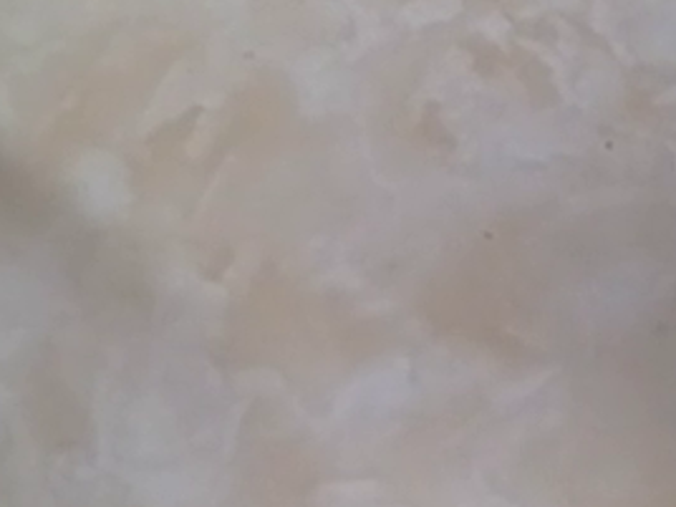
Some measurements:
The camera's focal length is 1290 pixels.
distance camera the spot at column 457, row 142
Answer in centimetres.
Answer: 26.0
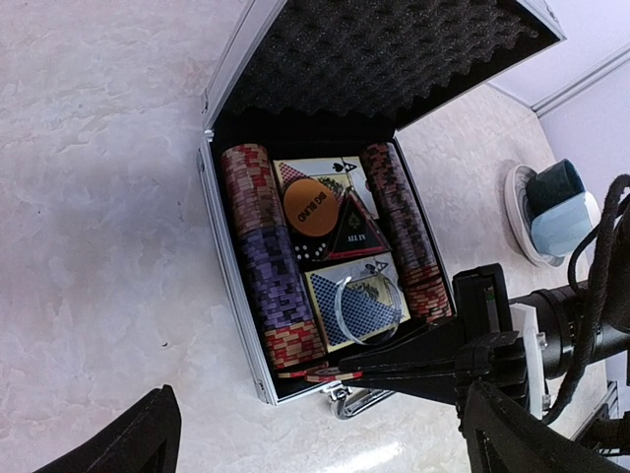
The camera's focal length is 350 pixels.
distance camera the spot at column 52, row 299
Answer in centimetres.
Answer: 19.4
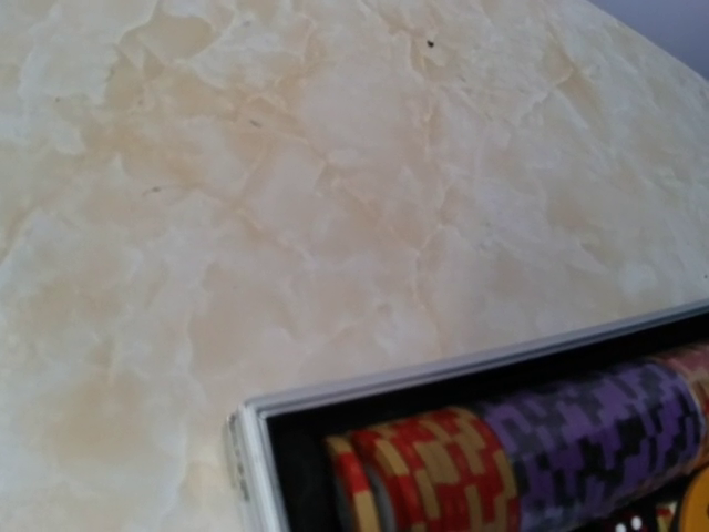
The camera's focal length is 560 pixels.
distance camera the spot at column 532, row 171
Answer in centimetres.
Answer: 22.7
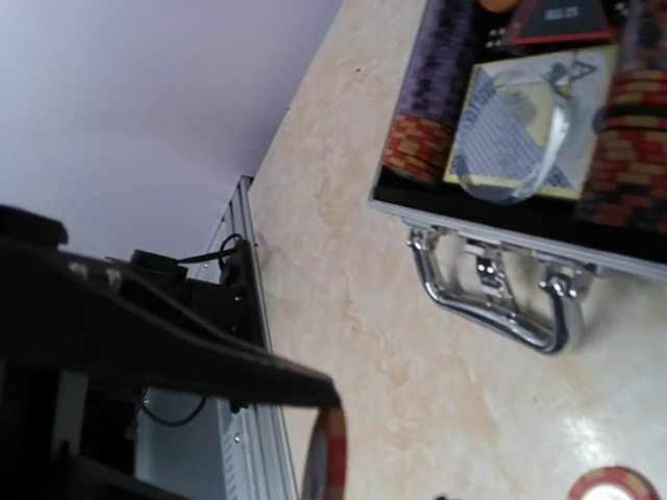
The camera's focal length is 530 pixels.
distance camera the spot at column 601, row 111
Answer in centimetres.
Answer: 18.6
